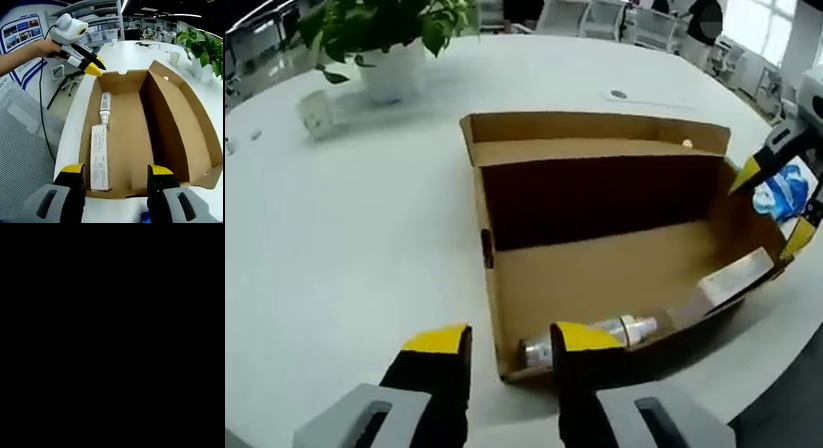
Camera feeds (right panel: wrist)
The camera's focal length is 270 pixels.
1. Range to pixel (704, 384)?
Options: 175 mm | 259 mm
175 mm
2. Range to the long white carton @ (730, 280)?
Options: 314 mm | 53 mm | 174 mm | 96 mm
174 mm
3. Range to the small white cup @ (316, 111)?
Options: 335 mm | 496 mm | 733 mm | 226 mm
335 mm
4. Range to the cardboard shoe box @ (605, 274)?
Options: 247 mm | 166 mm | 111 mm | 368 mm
247 mm
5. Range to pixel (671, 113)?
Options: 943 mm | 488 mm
488 mm
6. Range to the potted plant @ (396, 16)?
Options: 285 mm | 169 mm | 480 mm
285 mm
